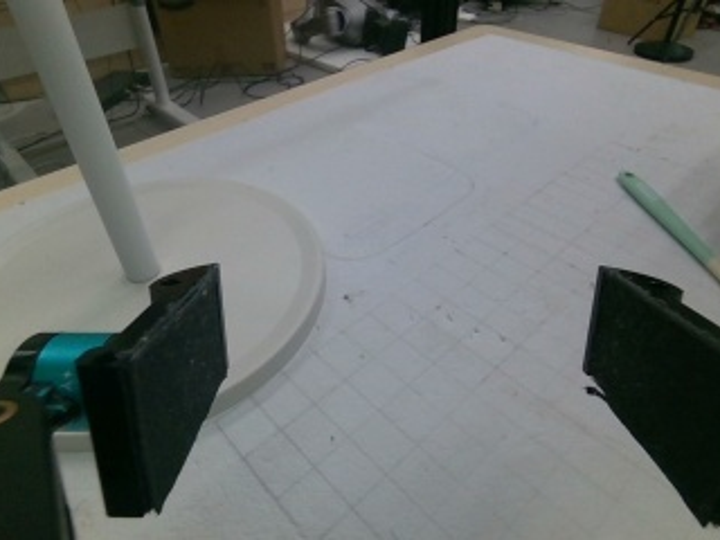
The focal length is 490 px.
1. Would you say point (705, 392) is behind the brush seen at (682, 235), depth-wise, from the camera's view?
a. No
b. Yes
a
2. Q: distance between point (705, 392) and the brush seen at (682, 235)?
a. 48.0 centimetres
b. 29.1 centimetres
b
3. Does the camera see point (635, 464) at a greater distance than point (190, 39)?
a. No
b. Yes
a
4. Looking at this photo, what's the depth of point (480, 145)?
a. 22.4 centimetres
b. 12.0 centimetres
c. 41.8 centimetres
c
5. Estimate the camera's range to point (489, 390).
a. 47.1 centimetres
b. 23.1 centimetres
b
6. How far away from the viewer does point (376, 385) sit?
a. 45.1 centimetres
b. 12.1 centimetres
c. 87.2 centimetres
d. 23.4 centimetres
d
